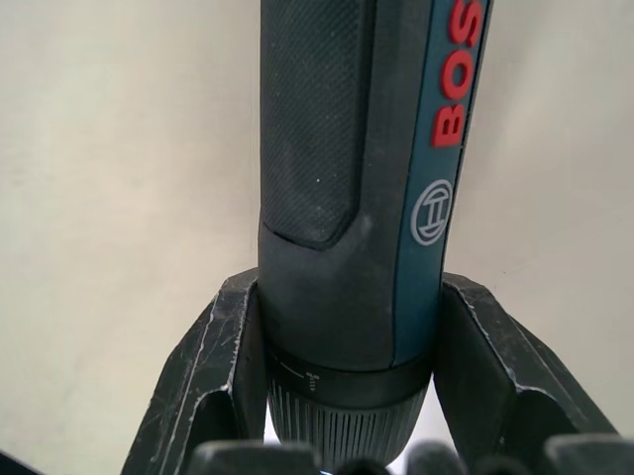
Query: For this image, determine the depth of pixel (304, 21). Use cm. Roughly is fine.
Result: approx. 6 cm
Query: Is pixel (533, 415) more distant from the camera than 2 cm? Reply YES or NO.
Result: YES
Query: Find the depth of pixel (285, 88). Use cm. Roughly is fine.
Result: approx. 6 cm
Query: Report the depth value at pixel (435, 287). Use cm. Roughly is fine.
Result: approx. 7 cm
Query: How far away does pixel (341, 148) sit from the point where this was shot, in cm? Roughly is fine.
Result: approx. 6 cm
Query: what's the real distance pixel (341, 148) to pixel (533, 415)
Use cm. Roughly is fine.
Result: approx. 5 cm
